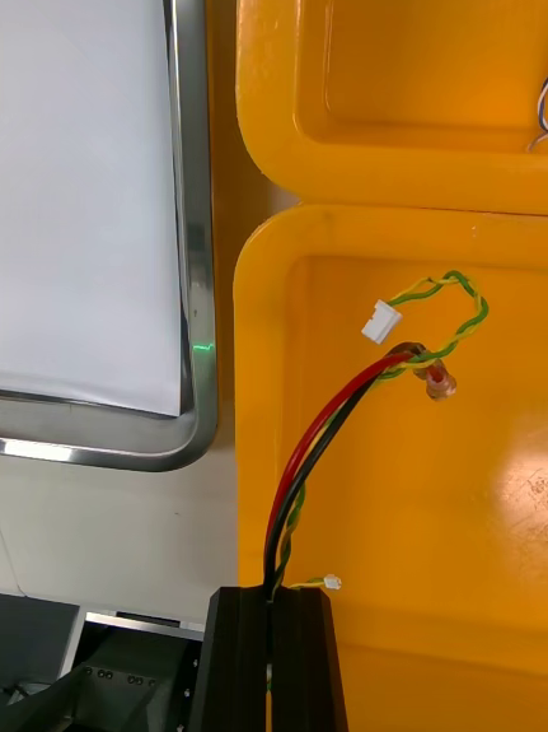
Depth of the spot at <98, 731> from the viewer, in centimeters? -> I'd say 50.0 cm.
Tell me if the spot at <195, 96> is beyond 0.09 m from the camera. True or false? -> True.
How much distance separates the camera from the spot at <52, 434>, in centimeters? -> Roughly 24.7 cm from the viewpoint.
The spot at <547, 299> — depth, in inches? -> 8.1 in, roughly.
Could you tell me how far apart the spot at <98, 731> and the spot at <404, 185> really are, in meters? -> That's roughly 0.590 m.
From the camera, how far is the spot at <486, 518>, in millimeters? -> About 262 mm from the camera.
